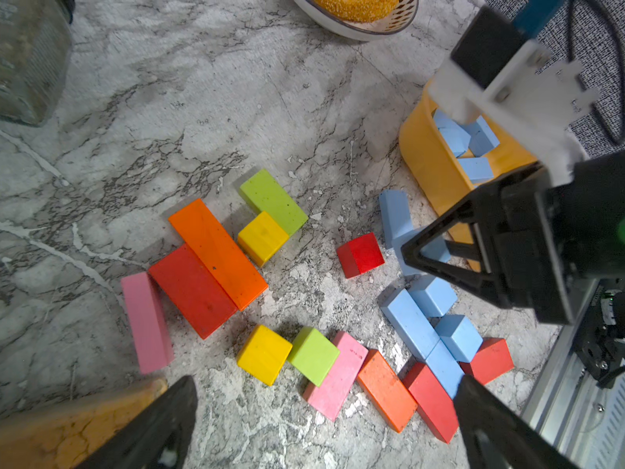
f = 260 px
Input: Could you estimate how far the yellow cube located at (263, 237) is from the camera?
Output: Its depth is about 20.6 centimetres.
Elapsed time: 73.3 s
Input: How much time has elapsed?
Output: 73.3 s
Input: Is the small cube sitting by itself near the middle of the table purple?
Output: No, it is red.
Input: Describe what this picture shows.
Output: Colorful blocks are scattered on a grey marble-patterned surface, with a black robotic gripper near a yellow container at the right.
Input: How far does the camera sit from the green bar located at (273, 200)?
Output: 23.0 centimetres, roughly.
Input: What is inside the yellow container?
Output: Light blue blocks
